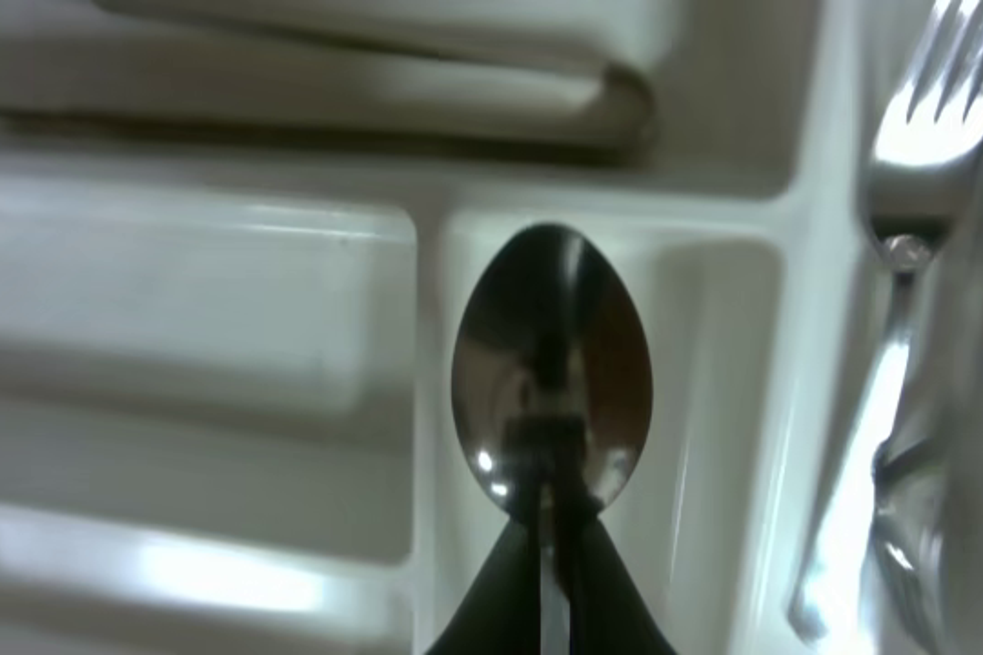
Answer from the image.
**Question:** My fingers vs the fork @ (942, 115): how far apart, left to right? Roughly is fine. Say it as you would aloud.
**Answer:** one hundred five millimetres to the right

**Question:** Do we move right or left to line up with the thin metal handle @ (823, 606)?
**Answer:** right

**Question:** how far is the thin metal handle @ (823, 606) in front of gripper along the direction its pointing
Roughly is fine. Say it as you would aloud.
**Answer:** sixty-five millimetres

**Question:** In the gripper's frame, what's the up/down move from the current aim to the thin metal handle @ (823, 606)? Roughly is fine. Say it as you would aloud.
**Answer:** ninety-two millimetres down

